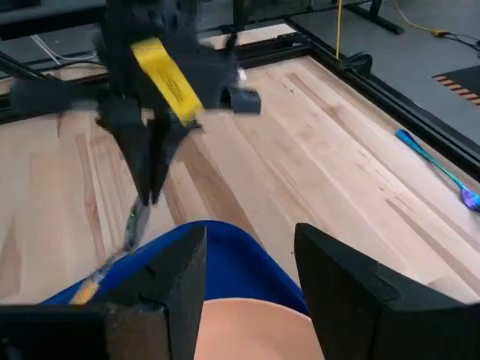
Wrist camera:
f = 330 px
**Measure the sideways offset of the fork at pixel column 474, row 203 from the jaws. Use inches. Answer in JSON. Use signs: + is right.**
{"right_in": 12.3}

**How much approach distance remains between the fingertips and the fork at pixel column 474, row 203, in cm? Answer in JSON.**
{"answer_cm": 28.3}

